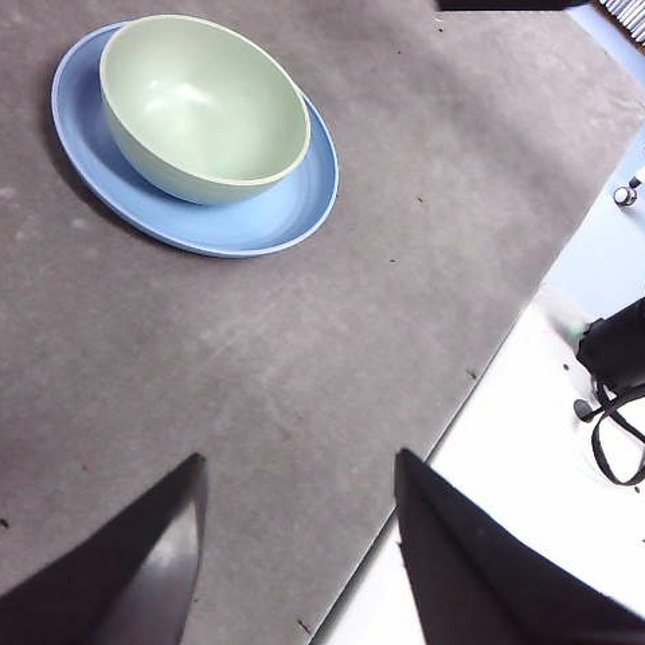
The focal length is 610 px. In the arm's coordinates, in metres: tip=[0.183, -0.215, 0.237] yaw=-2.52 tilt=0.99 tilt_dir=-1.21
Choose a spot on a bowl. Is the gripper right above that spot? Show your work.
Bowl: at (207, 117)
Spot straight below the gripper: (138, 620)
Offset right in the image ≈ -0.002 m
Offset up in the image ≈ 0.339 m
Image right, in the arm's axes = (cos(yaw), sin(yaw)) = (cos(-2.52), sin(-2.52)) = (-0.813, -0.582)
Image up, in the arm's axes = (-sin(yaw), cos(yaw)) = (0.582, -0.813)
Move = offset right × image right + offset up × image up = -0.002 × (-0.813, -0.582) + 0.339 × (0.582, -0.813) = (0.199, -0.274) m
Target = tip + move = (0.183, -0.215) + (0.199, -0.274) = (0.382, -0.489) m
Distance to move = √(0.199² + (-0.274)²) = 0.339 m
Lined up (within 0.02 m)? 0.339 ≥ 0.02, so no
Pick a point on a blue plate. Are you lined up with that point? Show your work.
Blue plate: at (273, 221)
Spot straight below the gripper: (138, 620)
Offset right in the image ≈ 0.055 m
Offset up in the image ≈ 0.261 m
Image right, in the arm's axes = (cos(yaw), sin(yaw)) = (cos(-2.52), sin(-2.52)) = (-0.813, -0.582)
Image up, in the arm's axes = (-sin(yaw), cos(yaw)) = (0.582, -0.813)
Move = offset right × image right + offset up × image up = 0.055 × (-0.813, -0.582) + 0.261 × (0.582, -0.813) = (0.107, -0.244) m
Target = tip + move = (0.183, -0.215) + (0.107, -0.244) = (0.290, -0.459) m
Distance to move = √(0.107² + (-0.244)²) = 0.266 m
Lined up (within 0.02 m)? 0.266 ≥ 0.02, so no
